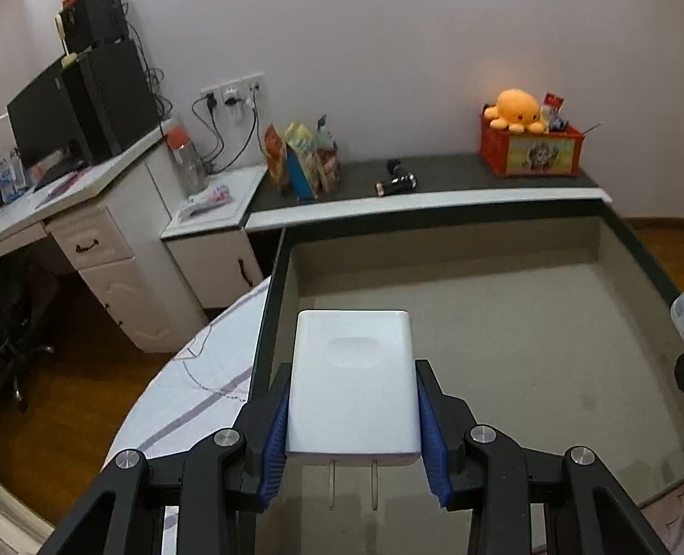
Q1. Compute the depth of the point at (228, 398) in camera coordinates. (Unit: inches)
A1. 8.7

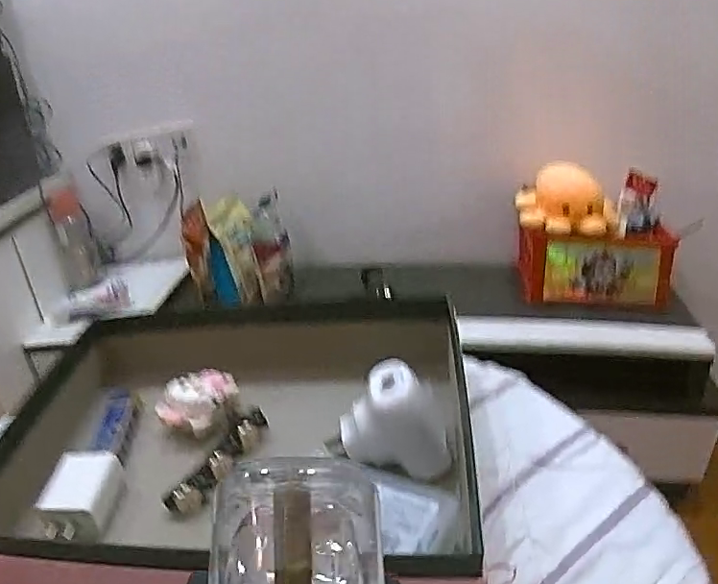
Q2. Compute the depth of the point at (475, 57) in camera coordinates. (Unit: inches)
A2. 48.1

